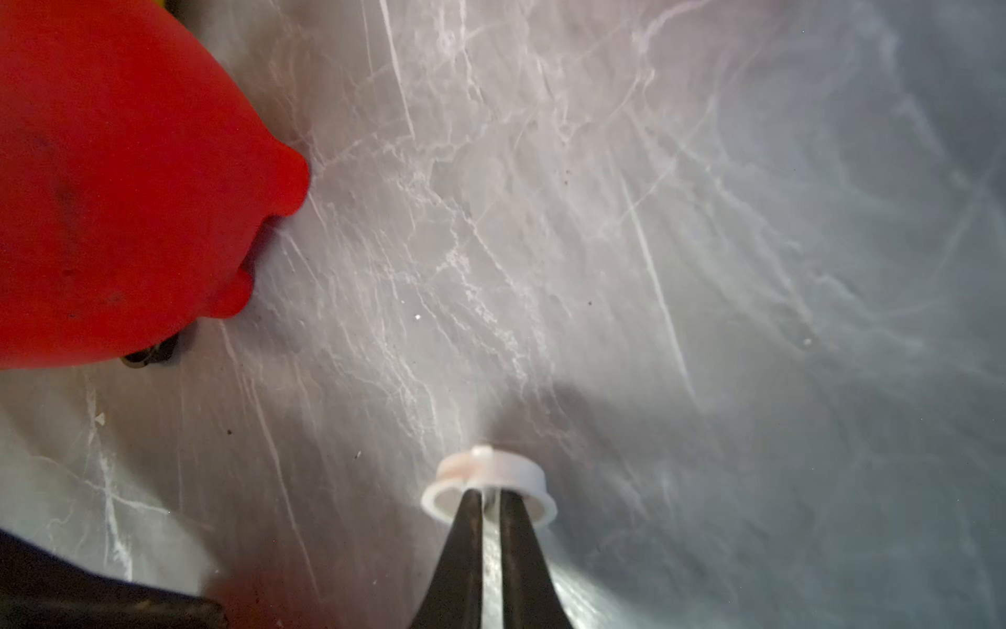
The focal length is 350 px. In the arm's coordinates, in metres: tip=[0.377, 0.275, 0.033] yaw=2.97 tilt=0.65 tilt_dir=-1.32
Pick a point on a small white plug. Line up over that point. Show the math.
Small white plug: at (491, 480)
Spot straight below the gripper: (494, 508)
Error right in the picture ≈ -0.001 m
Error up in the picture ≈ 0.006 m
Picture right, in the arm's axes = (cos(yaw), sin(yaw)) = (cos(2.97), sin(2.97)) = (-0.985, 0.171)
Picture up, in the arm's axes = (-sin(yaw), cos(yaw)) = (-0.171, -0.985)
Move = error right × picture right + error up × picture up = -0.001 × (-0.985, 0.171) + 0.006 × (-0.171, -0.985) = (0.000, -0.006) m
Target = tip + move = (0.377, 0.275) + (0.000, -0.006) = (0.377, 0.269) m
Distance to move = √(0.000² + (-0.006)²) = 0.006 m
Lined up already (within 0.02 m)? 0.006 < 0.02, so yes
